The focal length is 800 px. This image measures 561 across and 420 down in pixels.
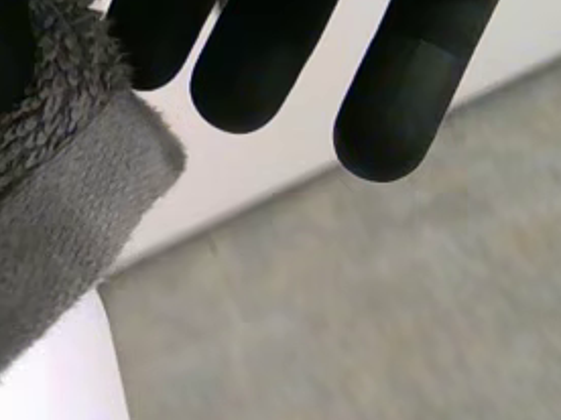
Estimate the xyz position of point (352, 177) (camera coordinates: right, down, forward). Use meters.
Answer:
(0.073, -0.035, 0.877)

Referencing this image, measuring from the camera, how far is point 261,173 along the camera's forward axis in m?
0.861

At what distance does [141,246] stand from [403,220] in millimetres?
278

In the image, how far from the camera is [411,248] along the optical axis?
31.77 inches

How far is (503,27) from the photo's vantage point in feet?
2.708

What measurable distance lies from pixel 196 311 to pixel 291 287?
10.3 cm

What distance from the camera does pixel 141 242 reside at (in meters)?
0.873

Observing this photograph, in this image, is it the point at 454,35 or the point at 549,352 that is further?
the point at 549,352

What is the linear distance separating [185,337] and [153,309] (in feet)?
0.186

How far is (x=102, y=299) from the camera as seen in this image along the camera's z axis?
88.4 cm

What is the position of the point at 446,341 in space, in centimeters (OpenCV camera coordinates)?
(14.0, 11.4, 74.3)

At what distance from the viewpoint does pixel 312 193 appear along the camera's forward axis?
34.83 inches

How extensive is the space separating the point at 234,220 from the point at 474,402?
31.7 cm

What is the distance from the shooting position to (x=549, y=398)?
0.690 m

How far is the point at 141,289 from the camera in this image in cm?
88.0

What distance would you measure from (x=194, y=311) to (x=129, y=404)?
0.116 meters

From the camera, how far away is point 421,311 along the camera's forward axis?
0.766m

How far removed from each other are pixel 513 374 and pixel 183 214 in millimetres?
353

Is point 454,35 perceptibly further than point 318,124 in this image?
No

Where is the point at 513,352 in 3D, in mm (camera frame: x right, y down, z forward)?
(189, 117, 720)
